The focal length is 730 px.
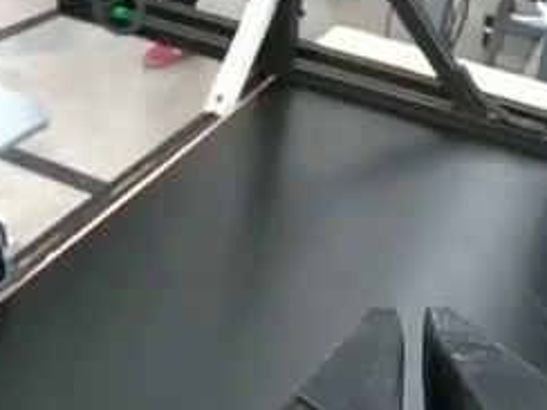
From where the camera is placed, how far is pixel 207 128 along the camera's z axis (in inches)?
29.82

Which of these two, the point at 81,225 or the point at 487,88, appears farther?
the point at 487,88

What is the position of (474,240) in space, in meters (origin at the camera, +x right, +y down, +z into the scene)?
(0.175, 0.031, 0.622)

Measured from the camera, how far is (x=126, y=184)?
654 mm

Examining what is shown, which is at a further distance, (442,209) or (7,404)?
(442,209)

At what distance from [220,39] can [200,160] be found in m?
0.274

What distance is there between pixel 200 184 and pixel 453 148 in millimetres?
274

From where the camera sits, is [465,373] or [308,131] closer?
[465,373]

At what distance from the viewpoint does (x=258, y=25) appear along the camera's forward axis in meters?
0.809

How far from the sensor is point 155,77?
10.260ft

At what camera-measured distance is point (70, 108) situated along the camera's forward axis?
2.850m

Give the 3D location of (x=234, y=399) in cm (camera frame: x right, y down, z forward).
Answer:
(-2.3, 12.1, 45.7)

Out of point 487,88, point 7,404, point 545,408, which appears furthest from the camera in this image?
point 487,88

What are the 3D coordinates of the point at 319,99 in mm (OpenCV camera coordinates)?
(54, -119, 836)

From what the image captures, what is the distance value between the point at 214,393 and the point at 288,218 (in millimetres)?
206

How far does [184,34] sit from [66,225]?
0.409 meters

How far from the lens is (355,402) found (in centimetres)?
7.4

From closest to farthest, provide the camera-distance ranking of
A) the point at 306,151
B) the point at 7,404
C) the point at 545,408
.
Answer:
the point at 545,408, the point at 7,404, the point at 306,151

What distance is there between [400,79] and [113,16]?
14.56 inches

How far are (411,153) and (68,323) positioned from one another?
0.389 m

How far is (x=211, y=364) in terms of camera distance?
0.481 metres

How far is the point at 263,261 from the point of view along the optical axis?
578 millimetres

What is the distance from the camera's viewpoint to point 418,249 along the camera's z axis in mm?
604
